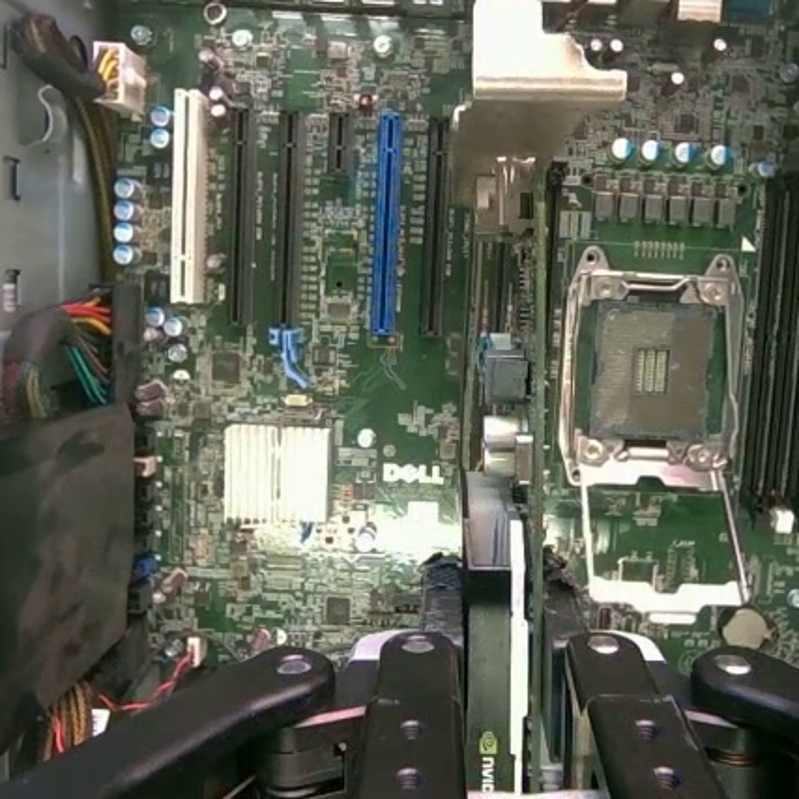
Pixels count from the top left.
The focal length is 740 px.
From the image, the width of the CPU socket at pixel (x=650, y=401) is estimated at 7.6 centimetres.
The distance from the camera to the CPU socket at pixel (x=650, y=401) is 31.8 centimetres.
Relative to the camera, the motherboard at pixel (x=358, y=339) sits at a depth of 31.6 centimetres.
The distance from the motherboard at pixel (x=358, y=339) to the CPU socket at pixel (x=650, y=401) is 12.8 centimetres.
